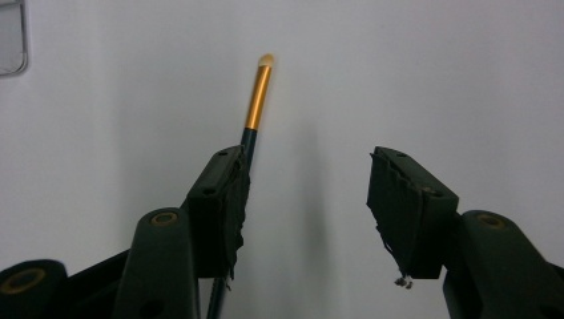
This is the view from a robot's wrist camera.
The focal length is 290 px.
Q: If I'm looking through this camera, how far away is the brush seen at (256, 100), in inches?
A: That's 6.3 inches.
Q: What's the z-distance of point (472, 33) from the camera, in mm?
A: I'd say 159 millimeters.
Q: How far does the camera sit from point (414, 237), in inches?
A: 2.9 inches.
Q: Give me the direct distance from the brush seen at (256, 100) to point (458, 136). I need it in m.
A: 0.112 meters
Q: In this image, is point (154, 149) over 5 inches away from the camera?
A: Yes.
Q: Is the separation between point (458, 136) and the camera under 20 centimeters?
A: Yes.
